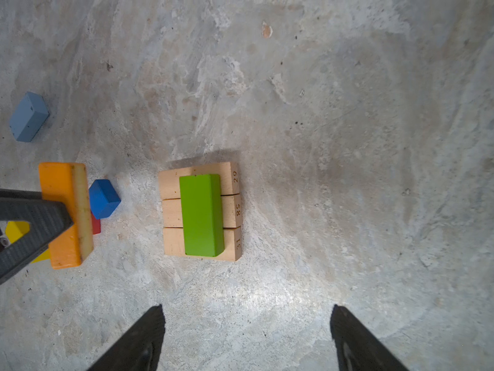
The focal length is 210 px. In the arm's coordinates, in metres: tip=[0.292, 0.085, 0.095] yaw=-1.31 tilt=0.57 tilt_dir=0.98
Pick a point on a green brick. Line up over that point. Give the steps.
Green brick: pixel (201, 215)
Spot straight below the gripper: (283, 260)
Gap right in the image ≈ -0.058 m
Gap up in the image ≈ 0.036 m
Image right, in the arm's axes = (cos(yaw), sin(yaw)) = (cos(-1.31), sin(-1.31)) = (0.258, -0.966)
Image up, in the arm's axes = (-sin(yaw), cos(yaw)) = (0.966, 0.258)
Move = gap right × image right + gap up × image up = -0.058 × (0.258, -0.966) + 0.036 × (0.966, 0.258) = (0.020, 0.065) m
New position = tip + move = (0.292, 0.085) + (0.020, 0.065) = (0.312, 0.150) m
Distance to move = √(0.020² + 0.065²) = 0.068 m
Already lined up (within 0.02 m)? 0.068 ≥ 0.02, so no
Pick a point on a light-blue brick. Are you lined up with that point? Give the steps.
Light-blue brick: pixel (28, 116)
Spot straight below the gripper: (283, 260)
Gap right in the image ≈ -0.316 m
Gap up in the image ≈ 0.142 m
Image right, in the arm's axes = (cos(yaw), sin(yaw)) = (cos(-1.31), sin(-1.31)) = (0.258, -0.966)
Image up, in the arm's axes = (-sin(yaw), cos(yaw)) = (0.966, 0.258)
Move = gap right × image right + gap up × image up = -0.316 × (0.258, -0.966) + 0.142 × (0.966, 0.258) = (0.056, 0.342) m
New position = tip + move = (0.292, 0.085) + (0.056, 0.342) = (0.348, 0.427) m
Distance to move = √(0.056² + 0.342²) = 0.347 m
Lined up (within 0.02 m)? 0.347 ≥ 0.02, so no
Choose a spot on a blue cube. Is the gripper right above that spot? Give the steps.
Blue cube: pixel (103, 198)
Spot straight below the gripper: (283, 260)
Gap right in the image ≈ -0.189 m
Gap up in the image ≈ 0.046 m
Image right, in the arm's axes = (cos(yaw), sin(yaw)) = (cos(-1.31), sin(-1.31)) = (0.258, -0.966)
Image up, in the arm's axes = (-sin(yaw), cos(yaw)) = (0.966, 0.258)
Move = gap right × image right + gap up × image up = -0.189 × (0.258, -0.966) + 0.046 × (0.966, 0.258) = (-0.004, 0.194) m
New position = tip + move = (0.292, 0.085) + (-0.004, 0.194) = (0.288, 0.279) m
Distance to move = √((-0.004)² + 0.194²) = 0.194 m
Lined up (within 0.02 m)? 0.194 ≥ 0.02, so no
